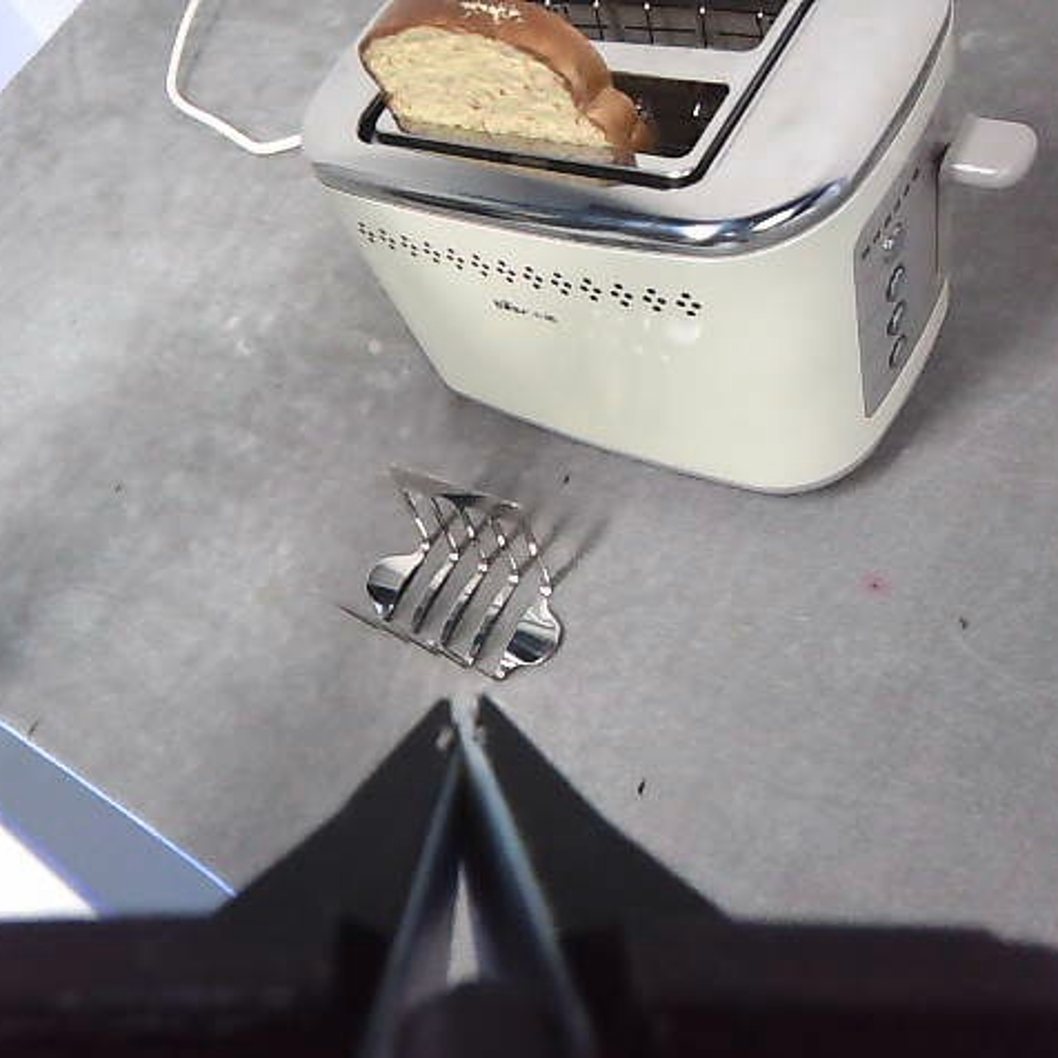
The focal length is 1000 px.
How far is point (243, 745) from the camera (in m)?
0.516
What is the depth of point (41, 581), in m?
0.628
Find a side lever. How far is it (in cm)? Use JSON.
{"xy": [992, 150], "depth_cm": 35.6}
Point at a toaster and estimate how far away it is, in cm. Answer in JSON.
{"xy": [670, 334], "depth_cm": 38.0}
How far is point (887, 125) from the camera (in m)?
0.328
